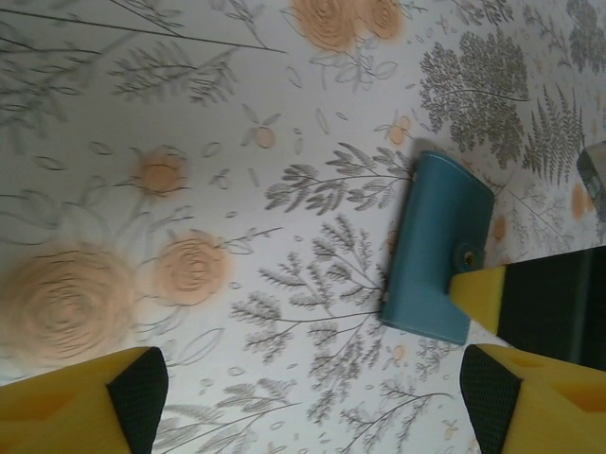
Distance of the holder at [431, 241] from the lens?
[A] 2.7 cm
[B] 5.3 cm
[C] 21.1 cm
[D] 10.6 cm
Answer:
[C] 21.1 cm
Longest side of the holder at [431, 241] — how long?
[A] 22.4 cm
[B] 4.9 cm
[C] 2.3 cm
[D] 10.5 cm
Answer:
[D] 10.5 cm
